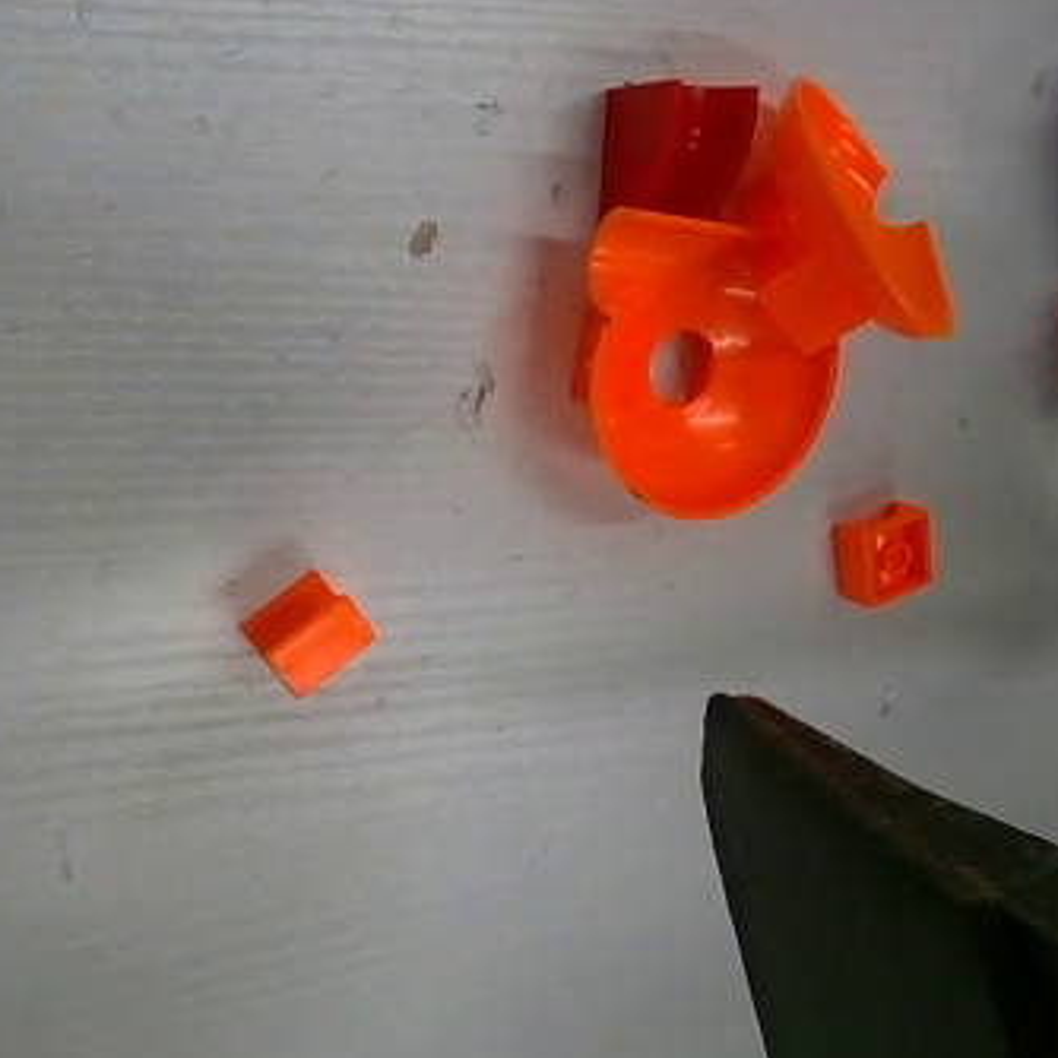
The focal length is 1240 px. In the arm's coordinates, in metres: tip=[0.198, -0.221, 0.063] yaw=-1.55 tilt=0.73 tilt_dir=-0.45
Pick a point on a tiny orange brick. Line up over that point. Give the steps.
Tiny orange brick: at (308, 631)
Where the gripper would land: (216, 613)
Gap right in the picture ≈ 0.011 m
Gap up in the picture ≈ 0.000 m
Picture right, in the arm's axes = (cos(yaw), sin(yaw)) = (cos(-1.55), sin(-1.55)) = (0.021, -1.000)
Picture up, in the arm's axes = (-sin(yaw), cos(yaw)) = (1.000, 0.021)
Move = gap right * picture right + gap up * picture up = 0.011 * (0.021, -1.000) + 0.000 * (1.000, 0.021) = (0.000, -0.011) m
Goal = tip + move = (0.198, -0.221) + (0.000, -0.011) = (0.198, -0.232) m
Length of the move = sqrt(0.000^2 + (-0.011)^2) = 0.011 m
Already lined up (within 0.02 m)? 0.011 < 0.02, so yes
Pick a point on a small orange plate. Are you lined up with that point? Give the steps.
Small orange plate: at (885, 552)
Where the gripper would land: (216, 613)
Gap right in the picture ≈ 0.131 m
Gap up in the picture ≈ -0.001 m
Picture right, in the arm's axes = (cos(yaw), sin(yaw)) = (cos(-1.55), sin(-1.55)) = (0.021, -1.000)
Picture up, in the arm's axes = (-sin(yaw), cos(yaw)) = (1.000, 0.021)
Move = gap right * picture right + gap up * picture up = 0.131 * (0.021, -1.000) + (-0.001) * (1.000, 0.021) = (0.002, -0.131) m
Goal = tip + move = (0.198, -0.221) + (0.002, -0.131) = (0.200, -0.352) m
Length of the move = sqrt(0.002^2 + (-0.131)^2) = 0.131 m
Lined up (within 0.02 m)? 0.131 >= 0.02, so no
